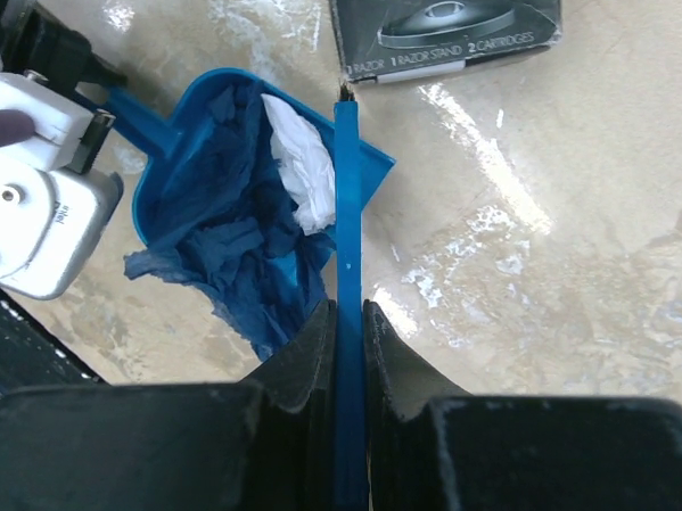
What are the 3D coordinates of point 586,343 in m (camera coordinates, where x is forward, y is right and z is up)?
(0.285, 0.160, -0.057)

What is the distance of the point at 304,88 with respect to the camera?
259mm

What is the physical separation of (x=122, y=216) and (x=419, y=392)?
0.894 feet

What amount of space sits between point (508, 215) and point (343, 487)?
207 mm

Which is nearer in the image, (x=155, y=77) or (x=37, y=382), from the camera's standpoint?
(x=155, y=77)

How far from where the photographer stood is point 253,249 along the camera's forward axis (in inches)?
9.81

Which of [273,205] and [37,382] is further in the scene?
[37,382]

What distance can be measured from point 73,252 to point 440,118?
7.82 inches

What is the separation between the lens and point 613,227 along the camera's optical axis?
0.859 feet

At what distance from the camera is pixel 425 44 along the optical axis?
197 mm

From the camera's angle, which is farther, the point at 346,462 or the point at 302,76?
the point at 302,76

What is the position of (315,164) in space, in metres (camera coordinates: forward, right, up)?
(0.226, -0.012, 0.046)

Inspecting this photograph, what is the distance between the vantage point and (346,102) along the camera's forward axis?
0.147m

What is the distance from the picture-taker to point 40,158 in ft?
0.372

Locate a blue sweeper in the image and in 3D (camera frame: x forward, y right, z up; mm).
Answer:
(348,192), at (135, 2, 19)

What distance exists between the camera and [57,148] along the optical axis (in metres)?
0.114

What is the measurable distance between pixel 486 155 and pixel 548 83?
50 millimetres

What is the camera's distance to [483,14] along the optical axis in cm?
19.1
